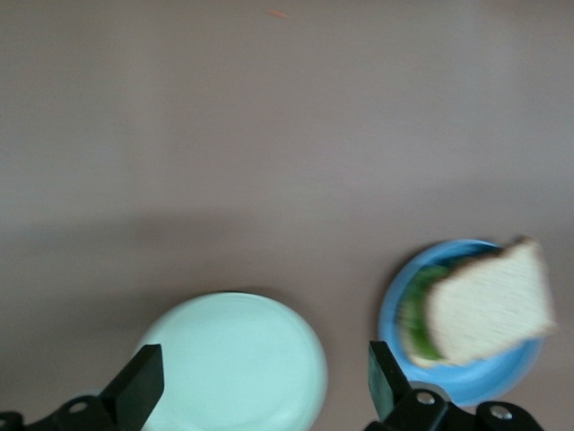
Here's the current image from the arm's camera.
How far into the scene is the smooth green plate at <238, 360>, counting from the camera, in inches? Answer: 15.3
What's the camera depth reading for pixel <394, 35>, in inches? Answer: 15.4
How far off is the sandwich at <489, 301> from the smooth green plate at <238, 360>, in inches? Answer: 11.2
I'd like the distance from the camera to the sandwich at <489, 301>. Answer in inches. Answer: 14.9
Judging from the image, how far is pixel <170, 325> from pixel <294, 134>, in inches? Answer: 9.6
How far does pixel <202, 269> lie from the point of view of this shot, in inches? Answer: 15.0
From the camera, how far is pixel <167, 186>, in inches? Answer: 14.6
